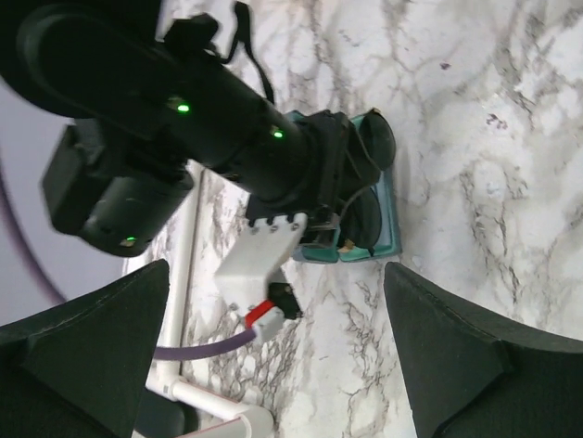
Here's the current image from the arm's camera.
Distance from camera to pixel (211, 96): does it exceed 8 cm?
Yes.

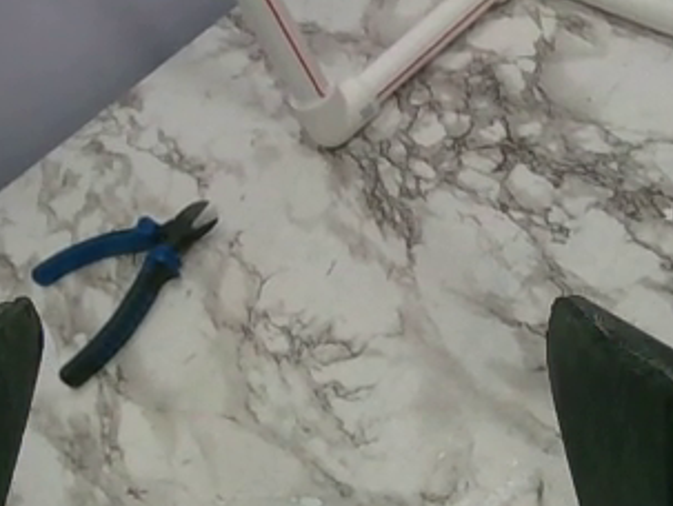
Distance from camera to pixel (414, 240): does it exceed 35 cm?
Yes.

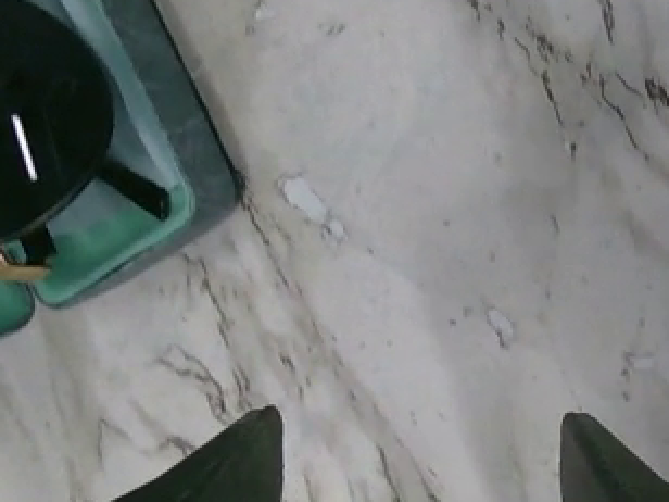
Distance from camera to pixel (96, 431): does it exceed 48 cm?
No.

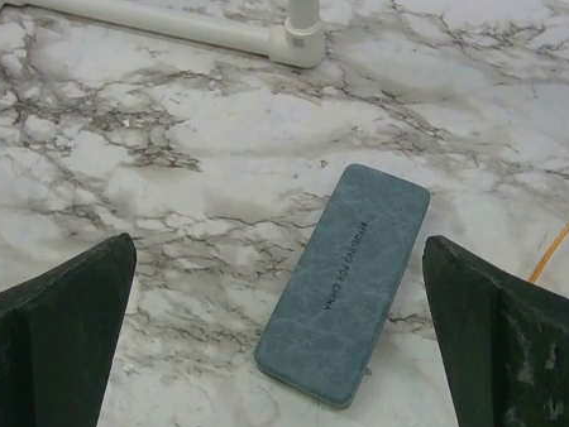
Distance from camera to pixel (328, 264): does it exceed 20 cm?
Yes.

